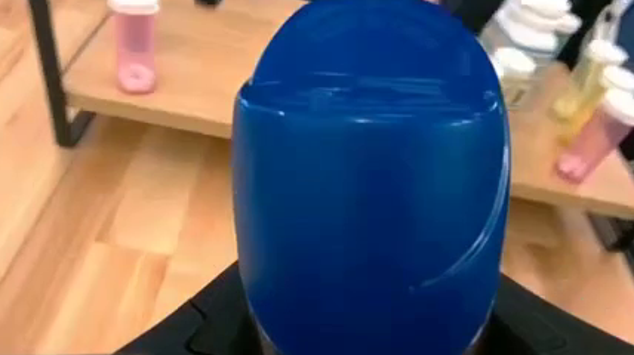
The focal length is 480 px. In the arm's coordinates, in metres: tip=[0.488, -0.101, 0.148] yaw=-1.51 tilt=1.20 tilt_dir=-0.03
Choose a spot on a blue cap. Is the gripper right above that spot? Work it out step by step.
Blue cap: pixel (371, 163)
Where the gripper would land: (345, 264)
Error right in the picture ≈ -0.014 m (measured in the arm's xy plane; from this camera angle, the point appears right of the landing spot)
Error up in the picture ≈ -0.025 m (measured in the arm's xy plane; from this camera angle, the point appears above the landing spot)
Picture right, in the arm's axes = (cos(yaw), sin(yaw)) = (cos(-1.51), sin(-1.51)) = (0.061, -0.998)
Picture up, in the arm's axes = (-sin(yaw), cos(yaw)) = (0.998, 0.061)
Move = error right · picture right + error up · picture up = -0.014 · (0.061, -0.998) + (-0.025) · (0.998, 0.061) = (-0.026, 0.012) m
Goal = tip + move = (0.488, -0.101) + (-0.026, 0.012) = (0.462, -0.089) m
Distance to move = √((-0.026)² + 0.012²) = 0.029 m
Lined up (within 0.02 m)? 0.029 ≥ 0.02, so no
